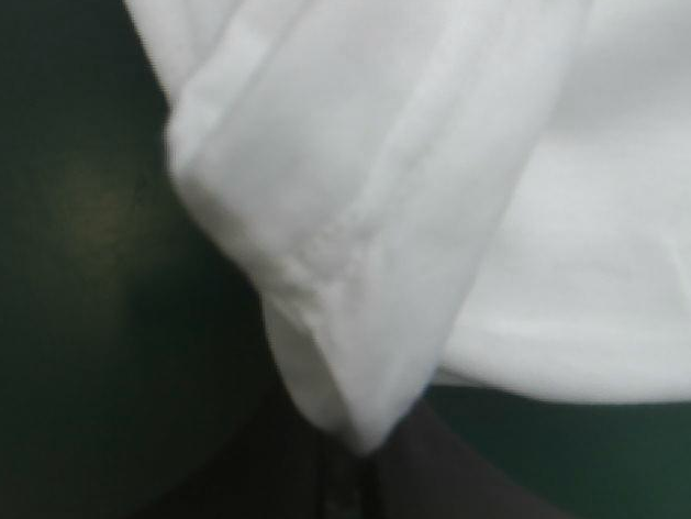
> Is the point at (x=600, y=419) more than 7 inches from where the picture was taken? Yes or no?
no
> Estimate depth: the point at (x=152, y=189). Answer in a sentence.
In camera coordinates, the point at (x=152, y=189) has a depth of 3.9 inches.
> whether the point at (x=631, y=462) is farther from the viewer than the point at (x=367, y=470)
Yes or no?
yes
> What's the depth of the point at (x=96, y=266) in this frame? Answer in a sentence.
The point at (x=96, y=266) appears at a camera distance of 4.1 inches.
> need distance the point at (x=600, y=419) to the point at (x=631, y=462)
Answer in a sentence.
A straight line from the point at (x=600, y=419) to the point at (x=631, y=462) would be 0.5 inches long.
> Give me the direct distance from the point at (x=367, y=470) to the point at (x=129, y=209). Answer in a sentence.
The point at (x=367, y=470) and the point at (x=129, y=209) sit about 2.4 inches from each other.
